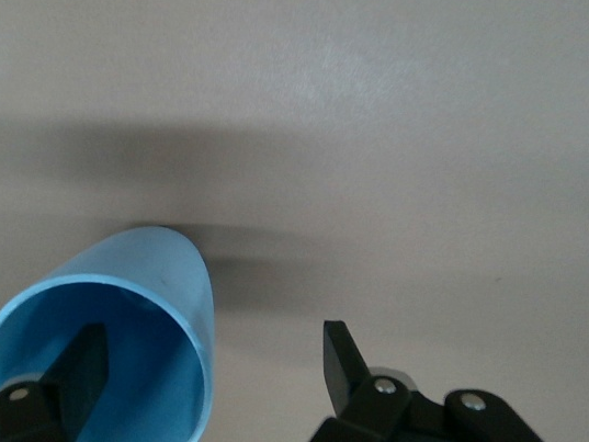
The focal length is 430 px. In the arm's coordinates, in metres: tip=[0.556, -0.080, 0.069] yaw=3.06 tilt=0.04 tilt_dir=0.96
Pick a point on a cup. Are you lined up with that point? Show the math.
Cup: pixel (144, 275)
Going straight down, the gripper lands at: (215, 334)
Offset right in the picture ≈ -0.023 m
Offset up in the picture ≈ 0.029 m
Picture right, in the arm's axes = (cos(yaw), sin(yaw)) = (cos(3.06), sin(3.06)) = (-0.997, 0.082)
Picture up, in the arm's axes = (-sin(yaw), cos(yaw)) = (-0.082, -0.997)
Move = offset right × picture right + offset up × picture up = -0.023 × (-0.997, 0.082) + 0.029 × (-0.082, -0.997) = (0.021, -0.031) m
Target = tip + move = (0.556, -0.080) + (0.021, -0.031) = (0.577, -0.111) m
Distance to move = √(0.021² + (-0.031)²) = 0.037 m
Lined up (within 0.02 m)? 0.037 ≥ 0.02, so no
